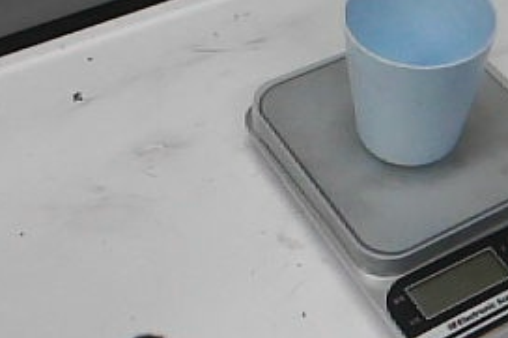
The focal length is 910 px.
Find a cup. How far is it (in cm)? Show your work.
Position in the image: (419, 23)
Edge pixels: (348, 67), (484, 67)
Size in pixels = 484 - 348 = 136 px
True size ≈ 6.6 cm
Distance from the camera = focal length × true size / size in pixels = 910 × 6.6 / 136 = 44.2 cm
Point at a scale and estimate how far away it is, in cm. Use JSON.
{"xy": [473, 247], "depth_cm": 47.6}
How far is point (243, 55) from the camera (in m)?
0.604
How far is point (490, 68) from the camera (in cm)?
55.1
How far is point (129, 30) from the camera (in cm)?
61.7
